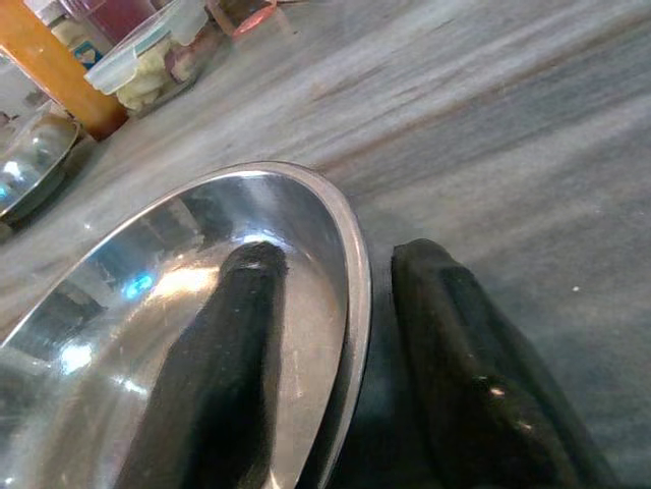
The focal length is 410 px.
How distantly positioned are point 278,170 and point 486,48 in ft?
0.391

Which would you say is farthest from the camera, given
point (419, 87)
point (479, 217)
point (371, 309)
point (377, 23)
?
point (377, 23)

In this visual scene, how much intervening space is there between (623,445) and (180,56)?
51.8 centimetres

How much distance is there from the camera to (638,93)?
124mm

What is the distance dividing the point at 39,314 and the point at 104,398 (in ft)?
0.159

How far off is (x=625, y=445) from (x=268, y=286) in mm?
69

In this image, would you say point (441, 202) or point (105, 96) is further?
point (105, 96)

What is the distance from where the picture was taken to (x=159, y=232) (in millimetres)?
187

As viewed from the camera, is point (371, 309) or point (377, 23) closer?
point (371, 309)

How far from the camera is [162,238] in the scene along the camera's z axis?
188 mm

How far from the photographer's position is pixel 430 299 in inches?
2.89

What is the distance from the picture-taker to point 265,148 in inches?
9.89

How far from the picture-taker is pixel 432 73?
199 millimetres

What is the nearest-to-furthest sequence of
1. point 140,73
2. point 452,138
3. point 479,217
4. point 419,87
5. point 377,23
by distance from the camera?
point 479,217 < point 452,138 < point 419,87 < point 377,23 < point 140,73

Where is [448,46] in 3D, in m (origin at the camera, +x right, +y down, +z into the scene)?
(0.063, -0.099, 0.209)

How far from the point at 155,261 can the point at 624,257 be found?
0.177 metres

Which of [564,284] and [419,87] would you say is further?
[419,87]

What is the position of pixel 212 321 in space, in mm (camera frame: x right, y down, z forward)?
(-19, 14, 68)

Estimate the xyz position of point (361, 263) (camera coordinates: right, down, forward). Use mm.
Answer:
(8, 5, 88)

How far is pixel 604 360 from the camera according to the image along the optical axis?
8.2 cm

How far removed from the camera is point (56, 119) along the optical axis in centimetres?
49.3

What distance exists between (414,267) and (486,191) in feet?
0.192

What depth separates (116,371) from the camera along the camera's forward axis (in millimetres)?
175
